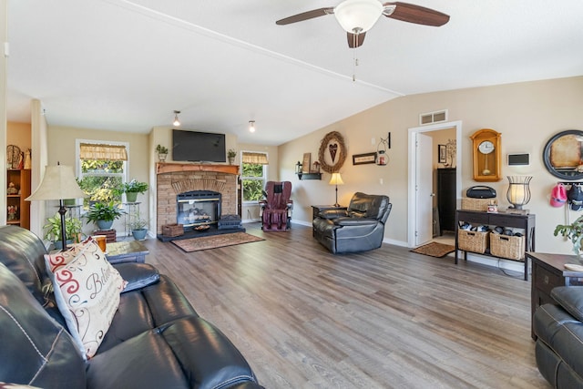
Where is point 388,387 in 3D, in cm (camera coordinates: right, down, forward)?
(57, 113, 161)

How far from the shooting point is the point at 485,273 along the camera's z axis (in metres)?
3.56

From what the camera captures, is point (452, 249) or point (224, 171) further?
point (224, 171)

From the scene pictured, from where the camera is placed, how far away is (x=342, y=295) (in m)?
2.87

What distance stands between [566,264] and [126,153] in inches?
277

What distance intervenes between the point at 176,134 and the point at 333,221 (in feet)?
12.8

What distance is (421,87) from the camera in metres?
4.37

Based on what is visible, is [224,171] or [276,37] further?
[224,171]

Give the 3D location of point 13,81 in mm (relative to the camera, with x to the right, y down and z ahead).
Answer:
(-3410, -1384, 3359)

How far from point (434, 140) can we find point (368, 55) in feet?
11.3

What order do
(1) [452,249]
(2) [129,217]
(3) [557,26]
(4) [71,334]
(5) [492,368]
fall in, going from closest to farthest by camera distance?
(4) [71,334] → (5) [492,368] → (3) [557,26] → (1) [452,249] → (2) [129,217]

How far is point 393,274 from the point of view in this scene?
11.5 ft

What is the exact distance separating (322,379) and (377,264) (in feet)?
8.17

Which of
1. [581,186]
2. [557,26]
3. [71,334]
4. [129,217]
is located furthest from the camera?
[129,217]

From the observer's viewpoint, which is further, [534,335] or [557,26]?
[557,26]

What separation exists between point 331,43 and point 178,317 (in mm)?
2997

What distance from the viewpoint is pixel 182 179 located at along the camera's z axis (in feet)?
20.1

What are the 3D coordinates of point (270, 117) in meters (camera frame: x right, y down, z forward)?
(-0.45, -1.63, 5.82)

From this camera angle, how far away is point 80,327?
1.21 m

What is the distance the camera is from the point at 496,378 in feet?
5.47

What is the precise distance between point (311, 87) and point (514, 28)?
8.48ft

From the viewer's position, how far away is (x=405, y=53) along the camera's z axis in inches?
124

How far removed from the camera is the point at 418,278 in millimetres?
3369
